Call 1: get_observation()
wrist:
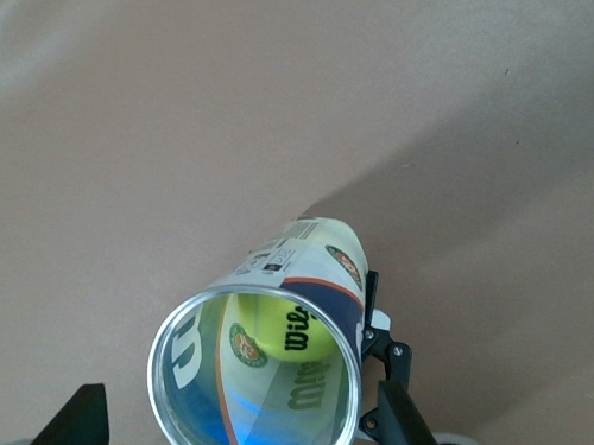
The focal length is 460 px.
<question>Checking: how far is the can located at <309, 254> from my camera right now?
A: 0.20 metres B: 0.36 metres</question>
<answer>A</answer>
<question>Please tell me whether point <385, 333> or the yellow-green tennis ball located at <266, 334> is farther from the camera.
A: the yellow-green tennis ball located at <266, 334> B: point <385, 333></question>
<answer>B</answer>
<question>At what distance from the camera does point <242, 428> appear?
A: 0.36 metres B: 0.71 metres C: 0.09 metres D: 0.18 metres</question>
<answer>D</answer>
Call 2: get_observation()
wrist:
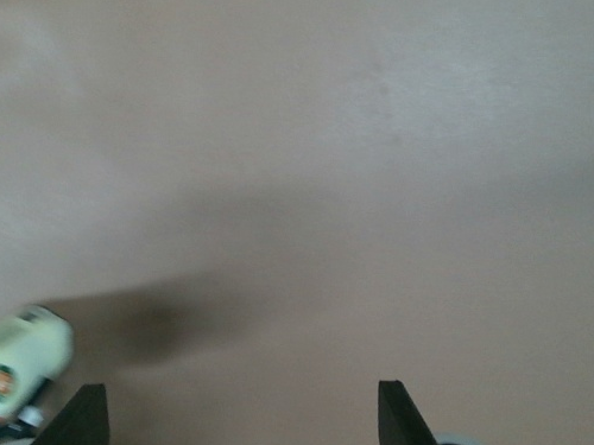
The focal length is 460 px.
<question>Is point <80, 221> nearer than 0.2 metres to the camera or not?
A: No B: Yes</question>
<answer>A</answer>
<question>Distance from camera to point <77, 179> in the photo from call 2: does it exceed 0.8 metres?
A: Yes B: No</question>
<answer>B</answer>
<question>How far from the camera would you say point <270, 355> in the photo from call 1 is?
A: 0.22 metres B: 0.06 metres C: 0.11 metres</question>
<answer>A</answer>
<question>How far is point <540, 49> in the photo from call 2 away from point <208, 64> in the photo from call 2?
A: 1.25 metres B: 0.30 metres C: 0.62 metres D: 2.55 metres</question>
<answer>B</answer>
